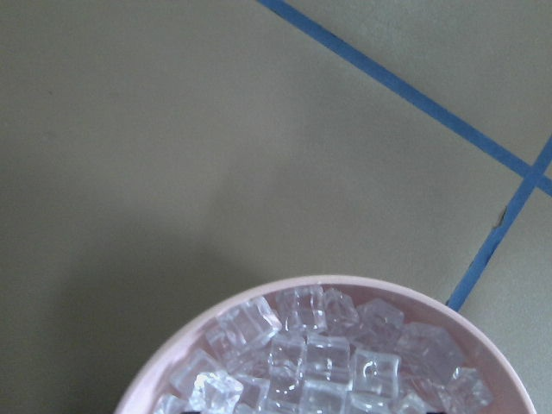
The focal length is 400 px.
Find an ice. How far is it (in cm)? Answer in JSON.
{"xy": [374, 370], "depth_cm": 21.3}
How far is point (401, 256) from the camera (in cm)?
27.6
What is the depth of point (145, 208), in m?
0.266
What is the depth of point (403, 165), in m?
0.276
